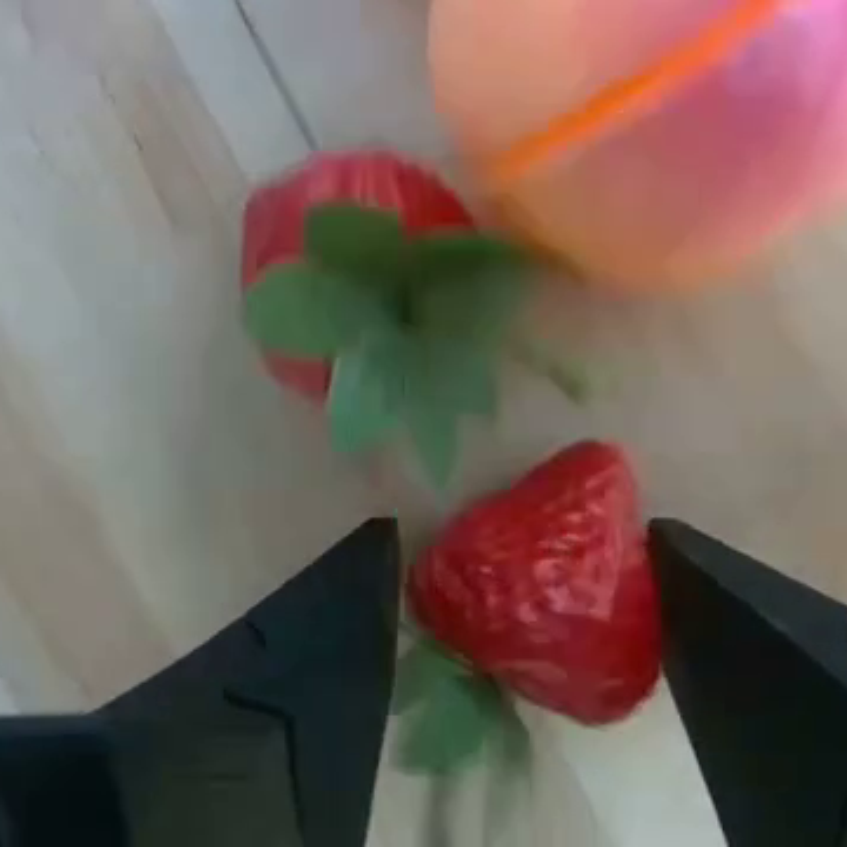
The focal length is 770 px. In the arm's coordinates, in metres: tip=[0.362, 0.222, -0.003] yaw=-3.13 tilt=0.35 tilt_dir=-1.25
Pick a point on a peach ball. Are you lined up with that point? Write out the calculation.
Peach ball: pixel (685, 118)
Where the gripper would land: (542, 550)
Gap right in the image ≈ 0.014 m
Gap up in the image ≈ 0.047 m
Image right, in the arm's axes = (cos(yaw), sin(yaw)) = (cos(-3.13), sin(-3.13)) = (-1.000, -0.012)
Image up, in the arm's axes = (-sin(yaw), cos(yaw)) = (0.012, -1.000)
Move = gap right × image right + gap up × image up = 0.014 × (-1.000, -0.012) + 0.047 × (0.012, -1.000) = (-0.013, -0.047) m
Goal = tip + move = (0.362, 0.222) + (-0.013, -0.047) = (0.349, 0.175) m
Distance to move = √((-0.013)² + (-0.047)²) = 0.049 m
Lined up (within 0.02 m)? 0.049 ≥ 0.02, so no
